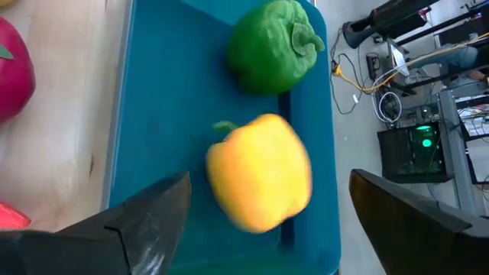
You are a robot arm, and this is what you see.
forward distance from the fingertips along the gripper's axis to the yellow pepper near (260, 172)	59 mm
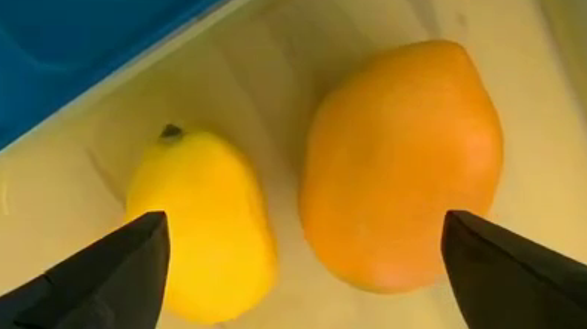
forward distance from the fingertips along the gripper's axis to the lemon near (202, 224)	28 mm
